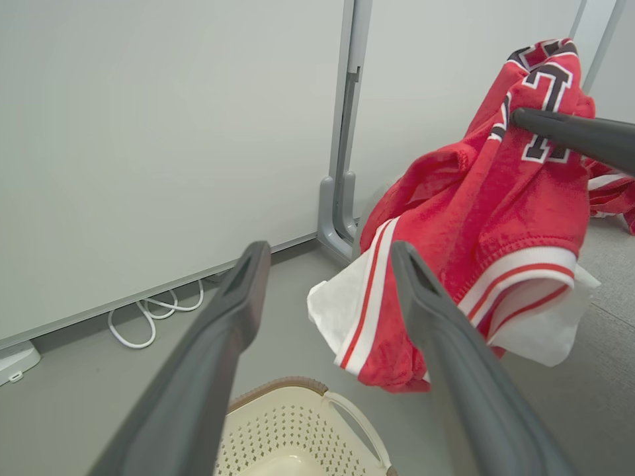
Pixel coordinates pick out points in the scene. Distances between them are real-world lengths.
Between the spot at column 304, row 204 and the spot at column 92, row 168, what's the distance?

17.3 inches

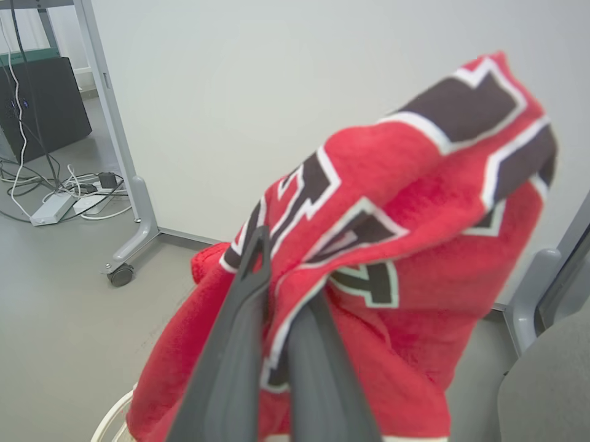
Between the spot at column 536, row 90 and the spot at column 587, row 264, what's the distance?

13.5 inches

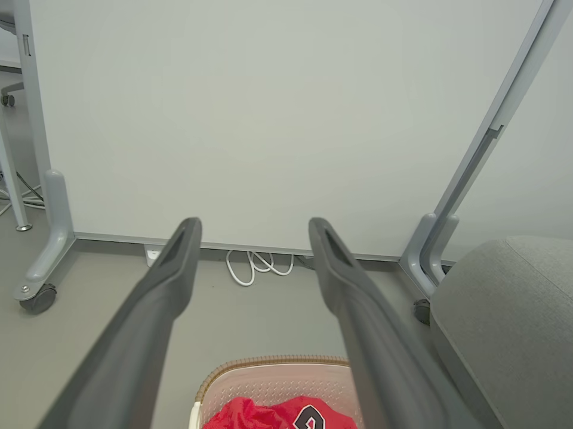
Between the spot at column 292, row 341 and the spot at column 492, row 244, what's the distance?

17.9 inches

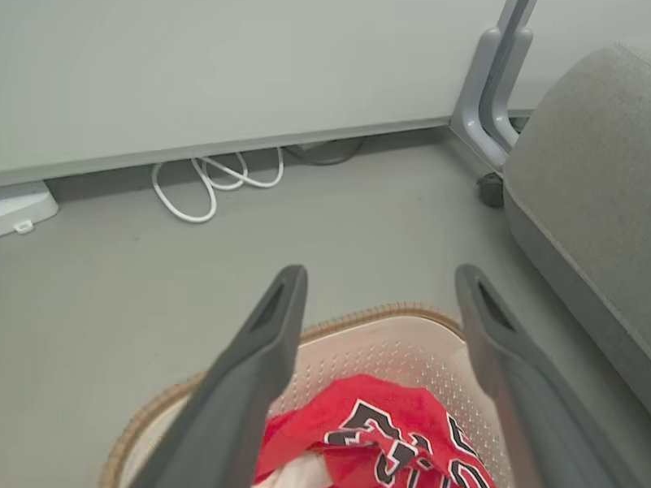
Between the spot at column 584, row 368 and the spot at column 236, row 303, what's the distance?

18.3 inches

